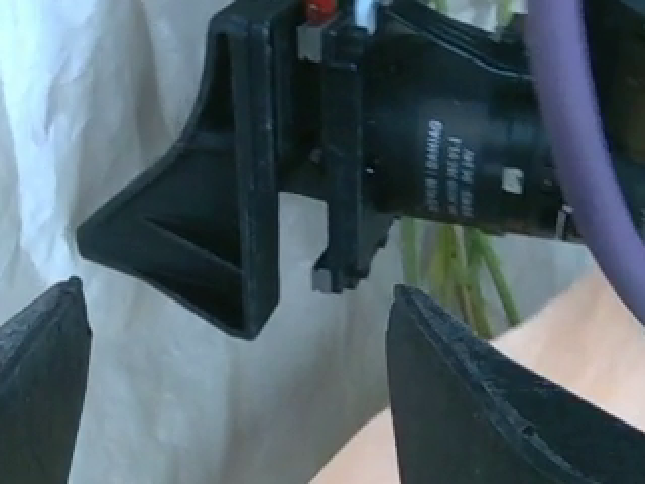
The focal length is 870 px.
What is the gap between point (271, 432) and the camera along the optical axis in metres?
0.361

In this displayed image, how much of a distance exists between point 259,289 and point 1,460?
6.57 inches

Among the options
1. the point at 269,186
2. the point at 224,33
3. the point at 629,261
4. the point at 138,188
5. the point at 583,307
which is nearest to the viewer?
the point at 629,261

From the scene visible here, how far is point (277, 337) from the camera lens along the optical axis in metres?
0.366

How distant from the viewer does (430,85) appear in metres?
0.242

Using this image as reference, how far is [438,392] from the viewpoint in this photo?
0.114 m

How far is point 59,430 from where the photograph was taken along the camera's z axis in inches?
4.78

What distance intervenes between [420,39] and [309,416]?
0.595 feet

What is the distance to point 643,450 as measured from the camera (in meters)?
0.087

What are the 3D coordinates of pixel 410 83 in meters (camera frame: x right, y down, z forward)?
(0.024, -0.044, 0.243)

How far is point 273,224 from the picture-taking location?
0.251 meters

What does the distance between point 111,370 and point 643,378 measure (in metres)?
0.203

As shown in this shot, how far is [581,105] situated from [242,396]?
0.790 ft

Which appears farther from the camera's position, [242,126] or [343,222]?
[343,222]

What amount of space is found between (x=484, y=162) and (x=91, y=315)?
0.588 feet

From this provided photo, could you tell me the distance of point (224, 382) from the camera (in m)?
0.358

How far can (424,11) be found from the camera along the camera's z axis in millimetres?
249

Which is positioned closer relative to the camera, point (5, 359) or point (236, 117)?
point (5, 359)

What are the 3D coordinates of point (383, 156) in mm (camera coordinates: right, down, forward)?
(17, -25, 250)

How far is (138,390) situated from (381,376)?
10.3cm

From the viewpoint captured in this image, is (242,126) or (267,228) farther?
(267,228)

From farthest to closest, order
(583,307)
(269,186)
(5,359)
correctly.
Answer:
(583,307) → (269,186) → (5,359)

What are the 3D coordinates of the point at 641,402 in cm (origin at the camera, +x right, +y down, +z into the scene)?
(11.7, 5.9, 33.6)
